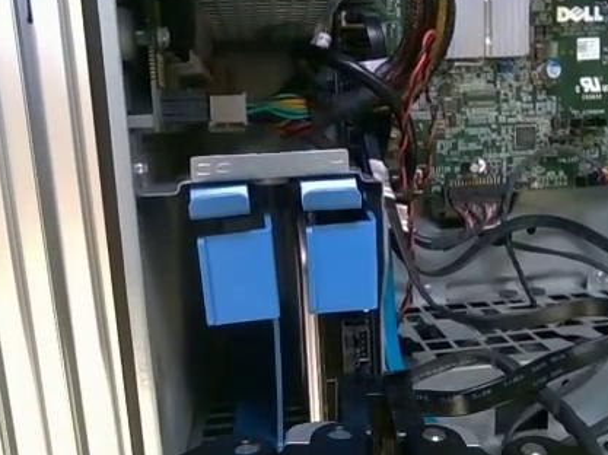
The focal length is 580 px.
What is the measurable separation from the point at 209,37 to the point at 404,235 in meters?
0.14

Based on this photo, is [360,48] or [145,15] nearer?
[145,15]

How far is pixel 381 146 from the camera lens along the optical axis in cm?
25.6

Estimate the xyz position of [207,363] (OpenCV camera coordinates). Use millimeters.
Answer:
(-44, 63, 268)

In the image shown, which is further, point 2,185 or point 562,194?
point 562,194

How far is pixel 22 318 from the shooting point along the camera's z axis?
1.011 feet

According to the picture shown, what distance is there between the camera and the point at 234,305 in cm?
16.6

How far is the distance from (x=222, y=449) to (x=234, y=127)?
13.7cm

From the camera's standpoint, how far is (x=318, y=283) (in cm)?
16.8

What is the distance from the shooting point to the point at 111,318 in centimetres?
31.3

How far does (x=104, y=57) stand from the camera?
0.14 m

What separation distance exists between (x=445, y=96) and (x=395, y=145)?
0.06 m

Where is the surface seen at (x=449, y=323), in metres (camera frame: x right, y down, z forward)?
(0.073, 0.048, 0.286)

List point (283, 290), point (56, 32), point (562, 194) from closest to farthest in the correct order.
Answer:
point (283, 290) < point (56, 32) < point (562, 194)

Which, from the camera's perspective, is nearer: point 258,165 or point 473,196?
point 258,165

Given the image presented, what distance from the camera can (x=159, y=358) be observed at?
17.0 cm

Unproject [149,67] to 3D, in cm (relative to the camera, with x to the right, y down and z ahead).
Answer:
(-4.5, -4.6, 16.8)

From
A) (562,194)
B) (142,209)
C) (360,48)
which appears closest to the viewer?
(142,209)

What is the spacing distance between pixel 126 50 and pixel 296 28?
11.8 centimetres

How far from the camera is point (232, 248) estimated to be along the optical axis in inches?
6.46

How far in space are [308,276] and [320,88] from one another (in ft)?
0.36

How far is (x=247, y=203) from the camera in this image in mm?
159

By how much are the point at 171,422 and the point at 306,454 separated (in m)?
0.11
